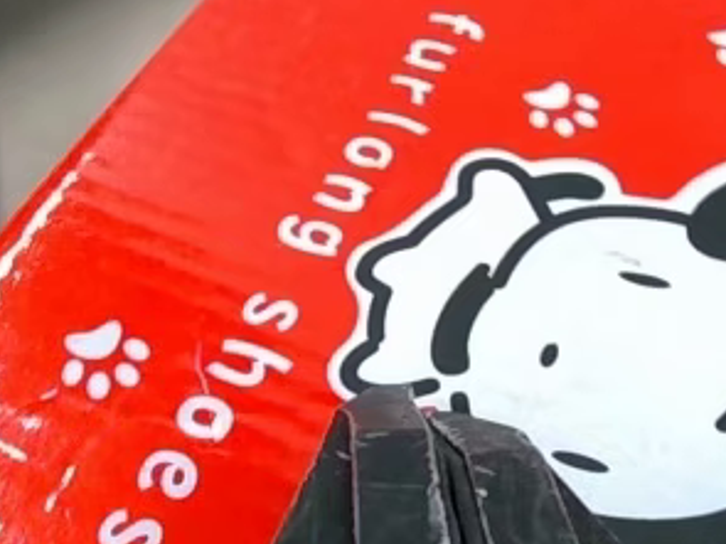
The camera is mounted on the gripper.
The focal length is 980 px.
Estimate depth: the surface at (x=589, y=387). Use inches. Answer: 4.8 in.
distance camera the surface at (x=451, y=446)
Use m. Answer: 0.081 m.
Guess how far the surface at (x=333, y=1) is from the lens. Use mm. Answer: 176 mm.
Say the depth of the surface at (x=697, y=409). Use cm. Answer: 11.9 cm.
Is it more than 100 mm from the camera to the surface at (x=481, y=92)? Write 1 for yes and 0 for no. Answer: 1
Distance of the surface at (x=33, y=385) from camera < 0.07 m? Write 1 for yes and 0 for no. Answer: 0
